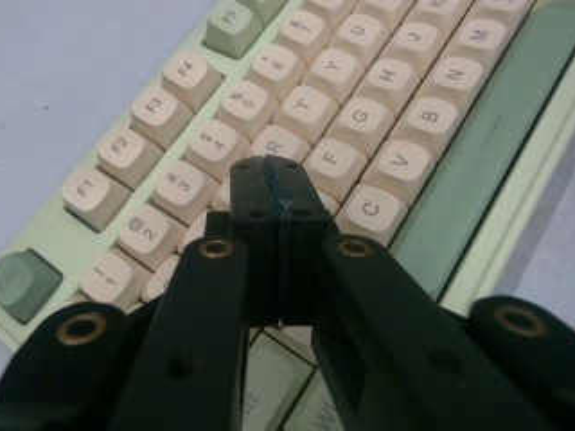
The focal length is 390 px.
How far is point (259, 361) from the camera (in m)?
0.105
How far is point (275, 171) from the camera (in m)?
0.104
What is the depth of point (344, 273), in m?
0.071
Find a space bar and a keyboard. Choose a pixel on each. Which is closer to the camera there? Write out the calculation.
Space bar: at (428, 246), depth ≈ 11.0 cm
Keyboard: at (421, 96), depth ≈ 13.1 cm
Comparison: 11.0 < 13.1
Closer to the camera: space bar
